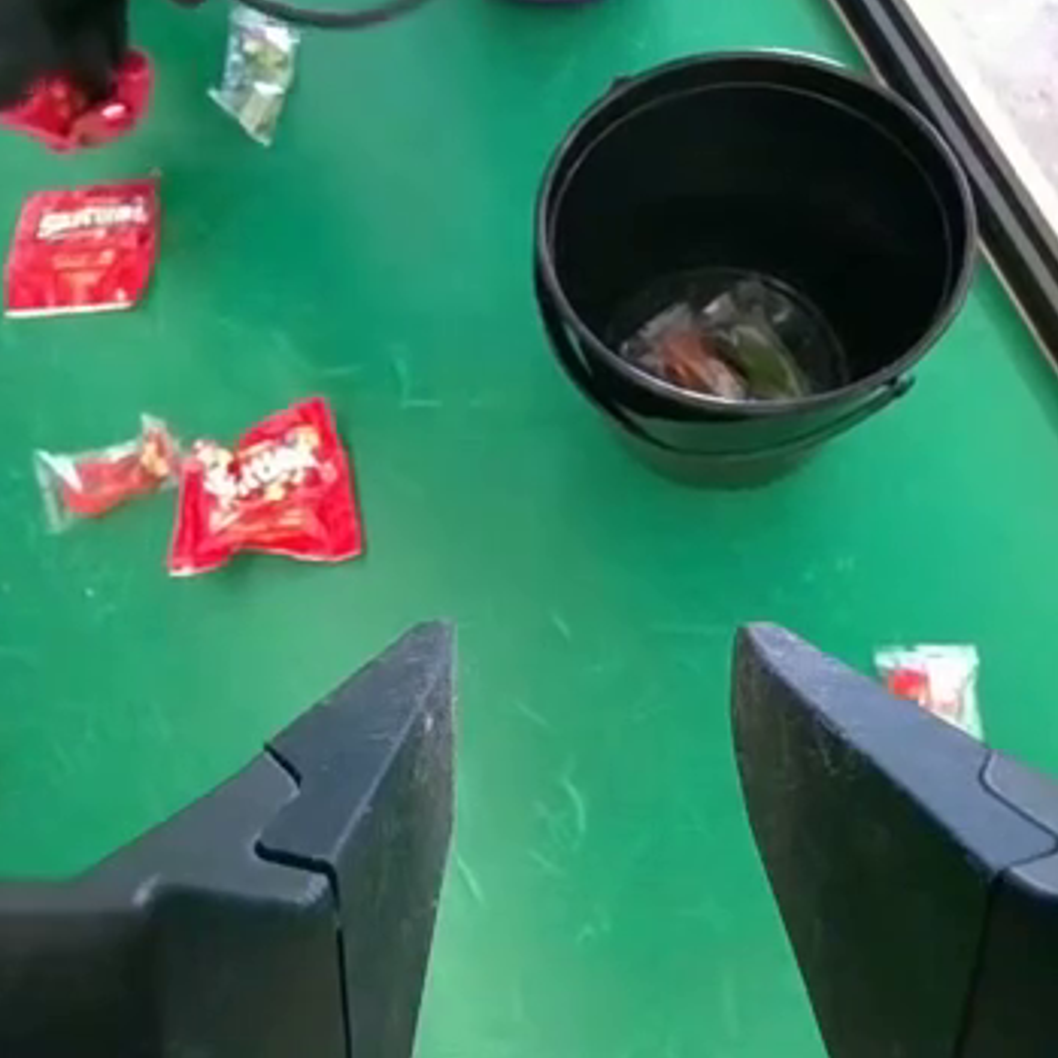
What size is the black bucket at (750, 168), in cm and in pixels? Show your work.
Physical span ~ 15.1 cm
Edge pixels: (594, 403), (898, 98)
Span in pixels = sqrt((898 - 594)**2 + (403 - 98)**2) = 431 px
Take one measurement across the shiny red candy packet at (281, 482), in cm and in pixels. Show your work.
Physical span ~ 7.3 cm
Edge pixels: (178, 493), (350, 476)
Span in pixels = sqrt((350 - 178)**2 + (493 - 476)**2) = 173 px
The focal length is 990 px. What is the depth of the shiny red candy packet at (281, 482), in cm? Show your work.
Depth = focal length * physical span / span in pixels = 990 * 7.3 / 173 = 41.8 cm
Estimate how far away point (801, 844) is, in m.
0.087
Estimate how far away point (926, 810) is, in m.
0.067
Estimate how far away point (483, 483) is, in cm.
43.4
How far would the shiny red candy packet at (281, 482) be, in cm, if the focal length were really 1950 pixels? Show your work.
Depth = focal length * physical span / span in pixels = 1950 * 7.3 / 173 = 82.3 cm
